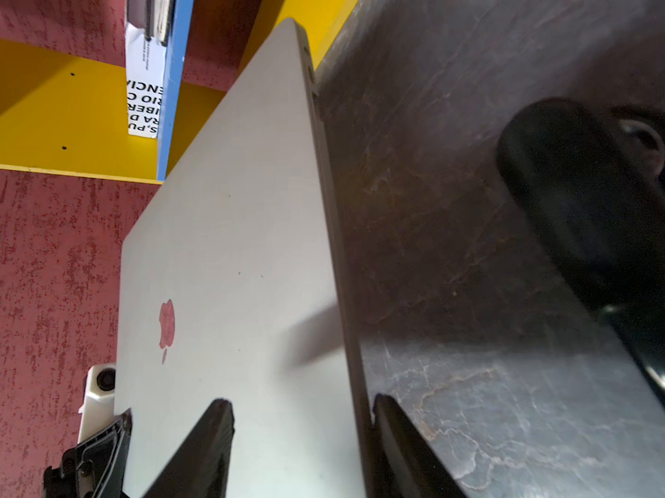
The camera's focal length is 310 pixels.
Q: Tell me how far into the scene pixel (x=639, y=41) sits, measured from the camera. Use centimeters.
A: It's about 13.0 centimeters away.
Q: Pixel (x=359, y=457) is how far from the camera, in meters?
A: Maybe 0.080 meters.
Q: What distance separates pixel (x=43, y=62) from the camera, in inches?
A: I'd estimate 16.8 inches.
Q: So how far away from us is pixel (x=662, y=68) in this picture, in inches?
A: Roughly 4.9 inches from the viewpoint.
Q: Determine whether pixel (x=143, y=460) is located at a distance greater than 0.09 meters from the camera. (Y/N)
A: Y.
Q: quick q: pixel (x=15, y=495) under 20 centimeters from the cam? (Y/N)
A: N.
